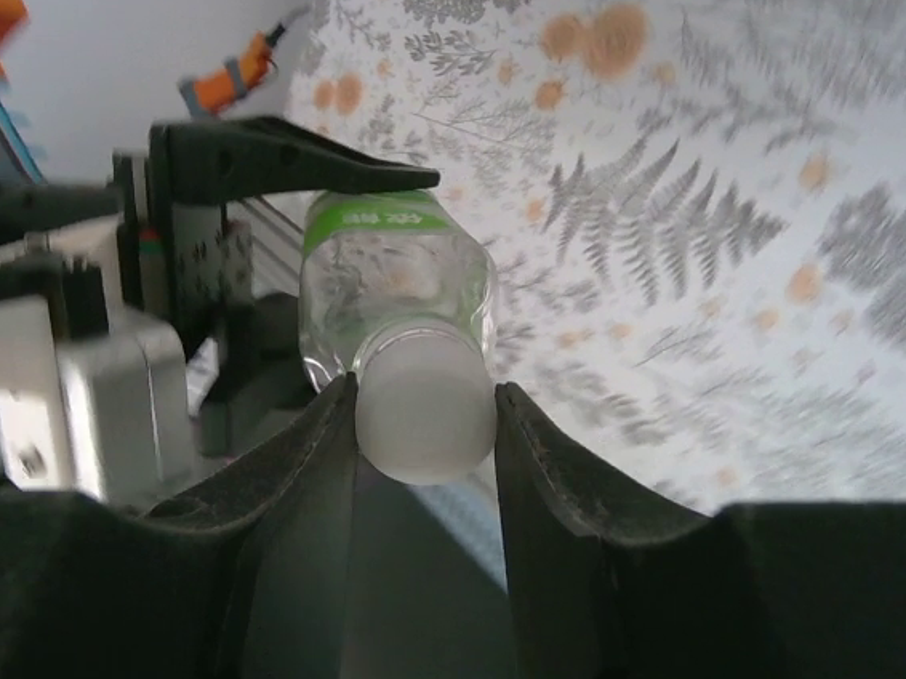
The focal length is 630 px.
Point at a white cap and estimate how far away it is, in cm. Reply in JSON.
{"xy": [426, 404], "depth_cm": 13.6}
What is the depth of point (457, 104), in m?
0.507
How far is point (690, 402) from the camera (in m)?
0.380
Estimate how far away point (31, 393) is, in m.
0.131
